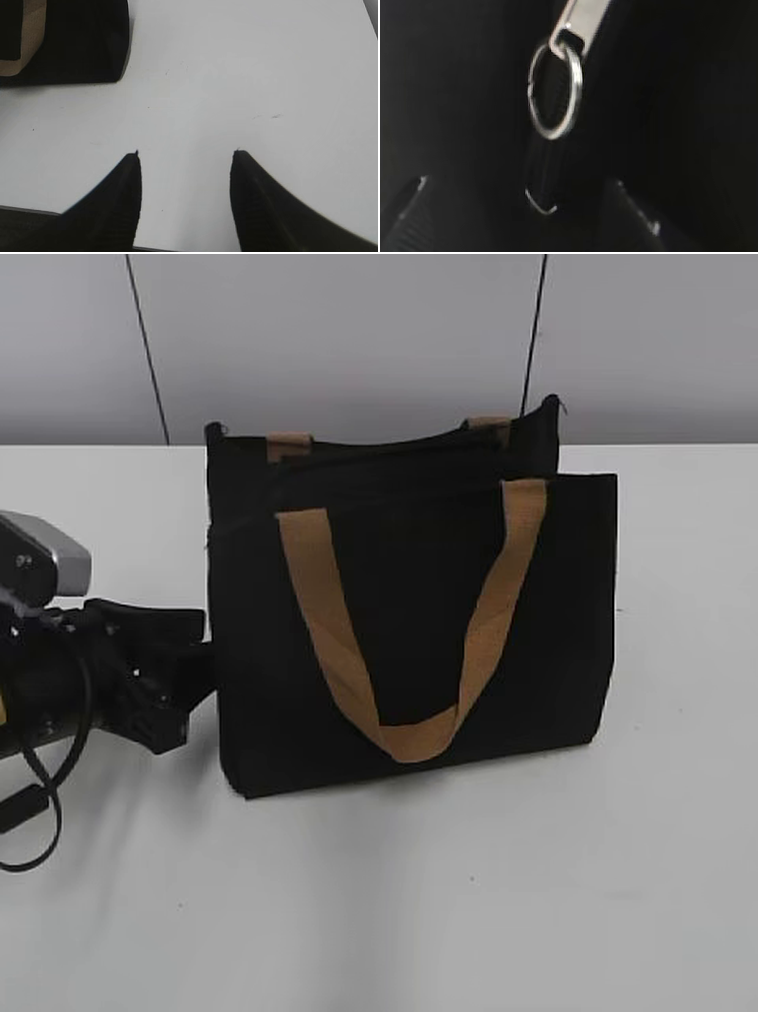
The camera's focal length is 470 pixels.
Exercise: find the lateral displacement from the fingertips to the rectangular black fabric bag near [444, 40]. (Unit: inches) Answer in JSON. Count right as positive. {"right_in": -1}
